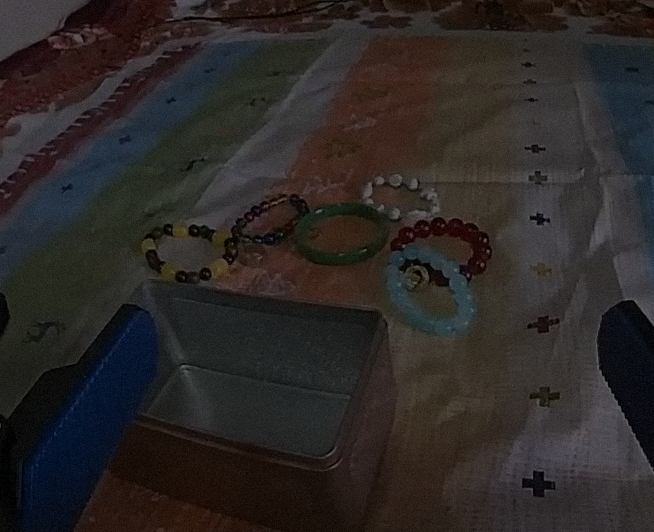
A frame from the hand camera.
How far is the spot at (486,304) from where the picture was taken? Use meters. roughly 0.348 metres
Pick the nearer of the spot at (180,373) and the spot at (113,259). the spot at (180,373)
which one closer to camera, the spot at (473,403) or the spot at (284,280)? the spot at (473,403)
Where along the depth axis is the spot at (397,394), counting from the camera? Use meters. roughly 0.298 metres
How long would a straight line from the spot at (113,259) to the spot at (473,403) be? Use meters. roughly 0.300 metres
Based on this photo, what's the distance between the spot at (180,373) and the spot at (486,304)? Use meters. roughly 0.198 metres
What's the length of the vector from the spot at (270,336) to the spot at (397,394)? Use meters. roughly 0.075 metres
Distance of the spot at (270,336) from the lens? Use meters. roughly 0.295 metres
